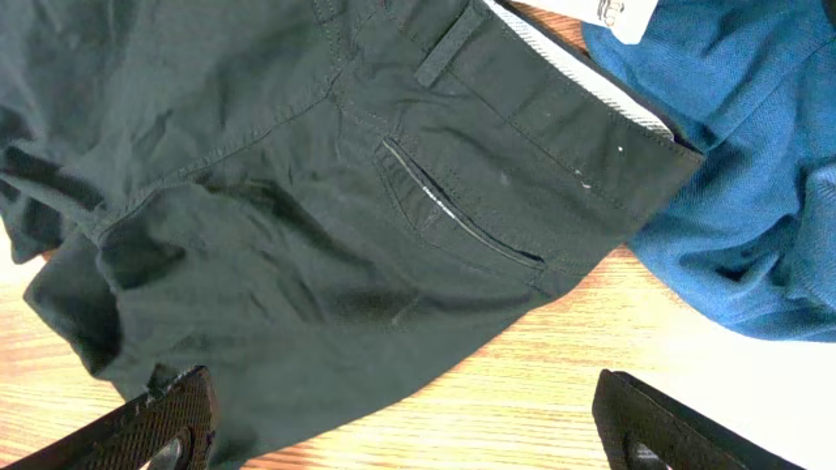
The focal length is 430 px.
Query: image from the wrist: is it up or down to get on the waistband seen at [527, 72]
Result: up
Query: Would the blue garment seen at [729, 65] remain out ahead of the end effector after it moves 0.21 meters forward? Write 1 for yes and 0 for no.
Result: 0
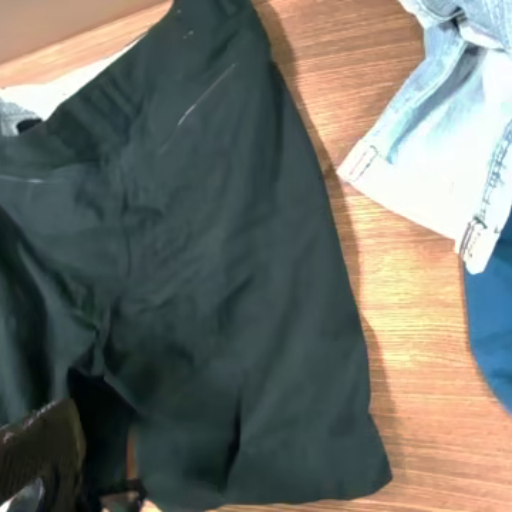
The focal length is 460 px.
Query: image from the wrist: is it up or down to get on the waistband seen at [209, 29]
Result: up
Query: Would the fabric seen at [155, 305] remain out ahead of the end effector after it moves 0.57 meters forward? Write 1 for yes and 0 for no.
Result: 0
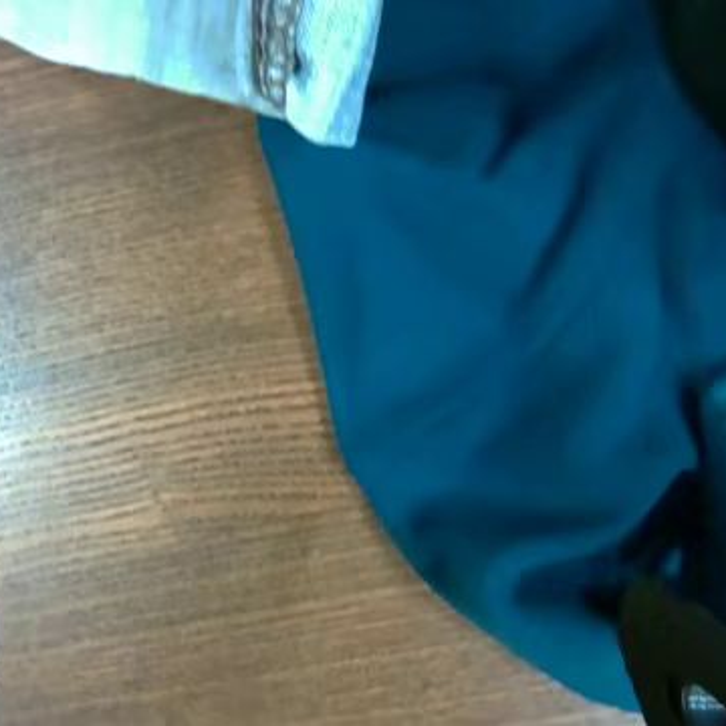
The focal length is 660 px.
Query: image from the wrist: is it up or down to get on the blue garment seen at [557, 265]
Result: up
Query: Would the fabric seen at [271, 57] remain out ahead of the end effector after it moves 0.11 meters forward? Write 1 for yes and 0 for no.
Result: 0
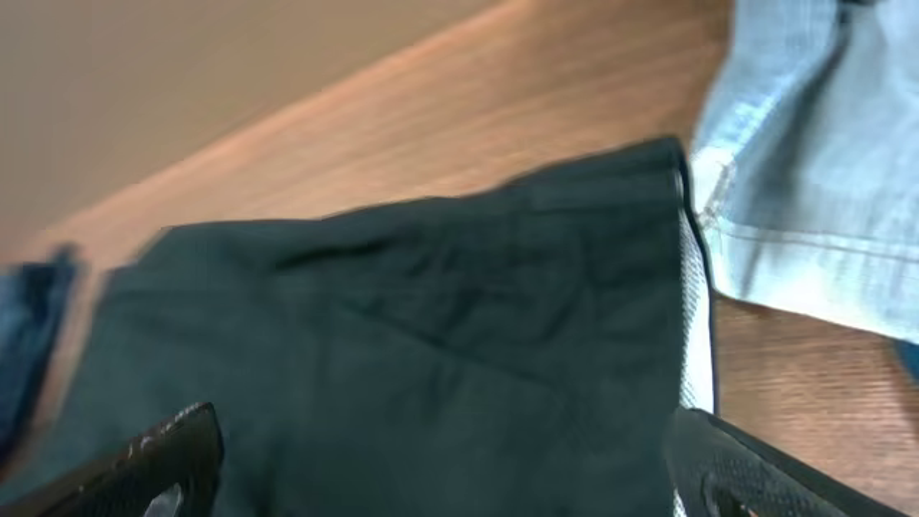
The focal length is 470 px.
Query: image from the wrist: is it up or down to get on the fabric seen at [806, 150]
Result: up
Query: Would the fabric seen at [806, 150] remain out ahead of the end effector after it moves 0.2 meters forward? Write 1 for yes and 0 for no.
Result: 0
